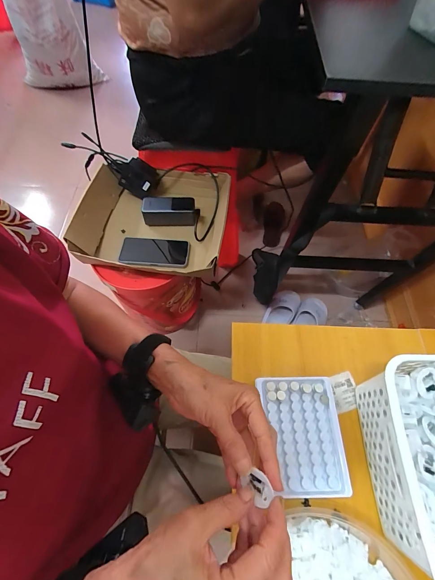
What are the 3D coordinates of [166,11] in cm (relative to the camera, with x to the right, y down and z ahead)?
(-7.4, -40.6, 39.5)

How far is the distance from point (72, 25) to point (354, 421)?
5.498 ft

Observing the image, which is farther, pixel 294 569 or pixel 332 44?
pixel 332 44

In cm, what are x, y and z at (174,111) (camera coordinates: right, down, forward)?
(-8.5, -35.2, 53.3)

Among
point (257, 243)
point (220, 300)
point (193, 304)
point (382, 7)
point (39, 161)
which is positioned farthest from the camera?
point (39, 161)

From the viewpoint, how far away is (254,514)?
0.235m

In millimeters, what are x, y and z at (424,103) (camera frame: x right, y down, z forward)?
(552, -498, 723)

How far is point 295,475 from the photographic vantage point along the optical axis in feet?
1.035

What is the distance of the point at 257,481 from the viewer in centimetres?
23.7

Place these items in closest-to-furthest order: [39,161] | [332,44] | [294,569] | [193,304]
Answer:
[294,569], [332,44], [193,304], [39,161]

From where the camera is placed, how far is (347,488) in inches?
12.19

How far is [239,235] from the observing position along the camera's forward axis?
1.017m

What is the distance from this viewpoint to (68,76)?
4.161 ft

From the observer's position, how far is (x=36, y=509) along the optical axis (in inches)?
8.14

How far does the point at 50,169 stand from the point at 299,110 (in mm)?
1851

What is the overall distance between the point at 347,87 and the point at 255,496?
436mm

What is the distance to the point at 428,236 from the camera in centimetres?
77.5

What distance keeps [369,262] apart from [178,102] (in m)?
0.588

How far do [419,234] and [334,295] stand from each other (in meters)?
0.331

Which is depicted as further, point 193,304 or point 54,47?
point 54,47

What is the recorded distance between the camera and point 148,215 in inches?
26.35

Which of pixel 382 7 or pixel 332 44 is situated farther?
pixel 332 44

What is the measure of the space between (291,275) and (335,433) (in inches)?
30.71
